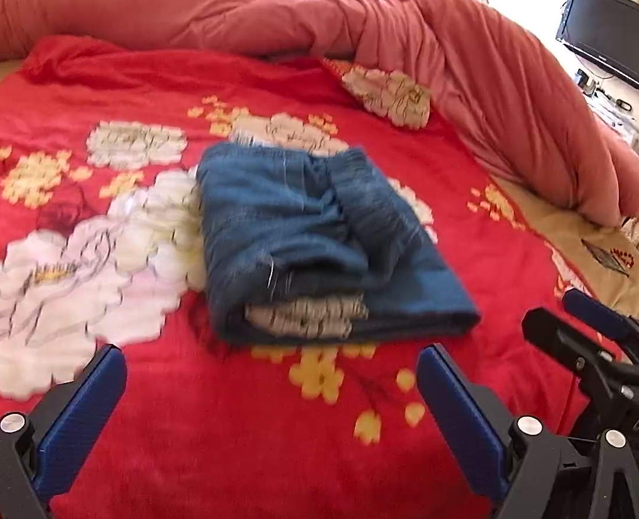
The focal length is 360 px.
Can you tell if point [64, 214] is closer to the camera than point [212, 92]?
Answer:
yep
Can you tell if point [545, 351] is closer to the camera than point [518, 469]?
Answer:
nope
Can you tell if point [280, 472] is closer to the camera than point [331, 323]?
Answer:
yep
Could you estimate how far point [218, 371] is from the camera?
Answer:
16.9 centimeters
